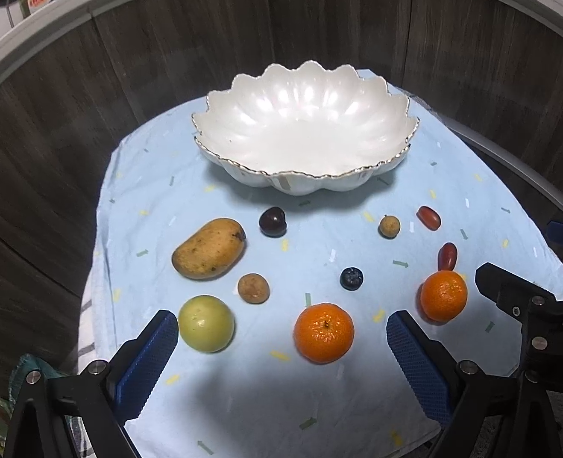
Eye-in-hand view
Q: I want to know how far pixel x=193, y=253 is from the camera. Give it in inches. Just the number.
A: 9.0
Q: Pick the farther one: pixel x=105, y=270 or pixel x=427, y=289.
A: pixel x=105, y=270
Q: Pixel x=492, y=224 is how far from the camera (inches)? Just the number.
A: 9.6
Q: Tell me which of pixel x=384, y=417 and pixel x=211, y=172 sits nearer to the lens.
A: pixel x=384, y=417
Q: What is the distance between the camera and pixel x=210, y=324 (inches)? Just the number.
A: 7.2
